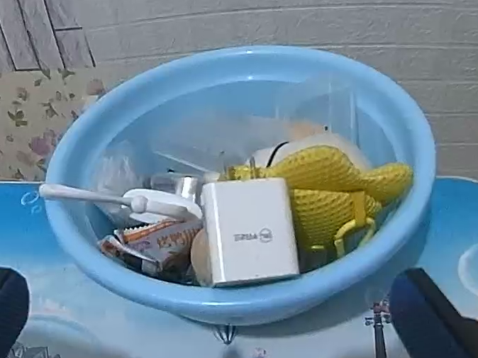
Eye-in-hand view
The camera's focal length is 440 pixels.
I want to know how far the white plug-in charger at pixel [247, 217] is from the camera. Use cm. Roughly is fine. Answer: Estimated at 18 cm.
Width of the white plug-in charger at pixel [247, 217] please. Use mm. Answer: Something like 38 mm.
